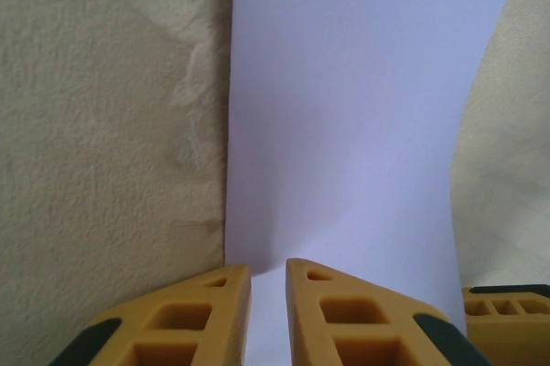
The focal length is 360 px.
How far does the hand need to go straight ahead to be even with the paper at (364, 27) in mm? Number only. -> 24
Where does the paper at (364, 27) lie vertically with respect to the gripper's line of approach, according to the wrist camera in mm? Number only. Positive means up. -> 60
